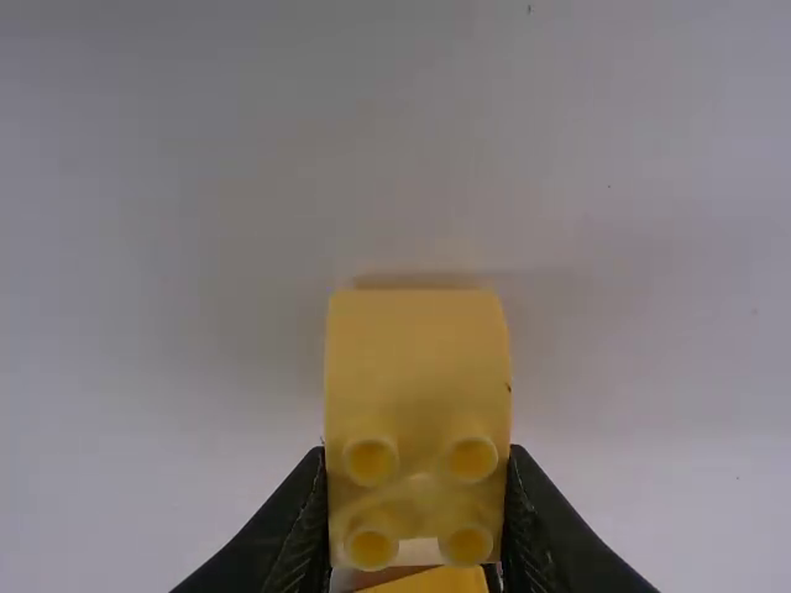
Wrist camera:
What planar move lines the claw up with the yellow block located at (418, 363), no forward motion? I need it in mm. right by 2 mm, then up by 27 mm
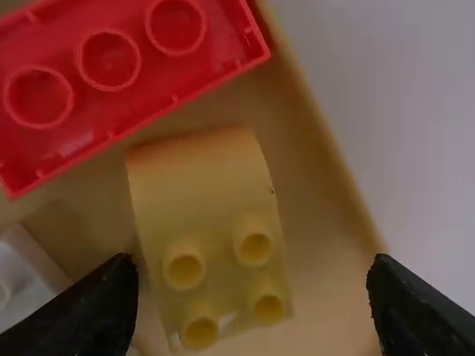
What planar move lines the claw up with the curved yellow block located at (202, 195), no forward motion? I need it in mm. left by 11 mm, then up by 26 mm
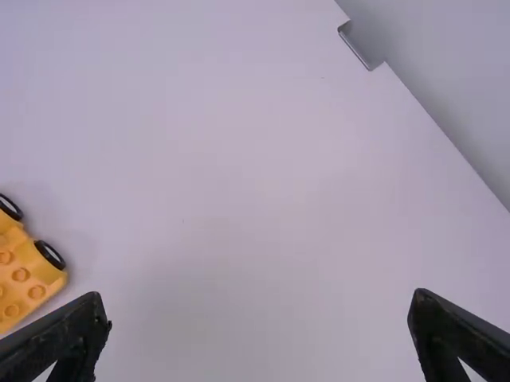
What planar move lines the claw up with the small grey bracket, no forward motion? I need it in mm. right by 105 mm, then up by 89 mm
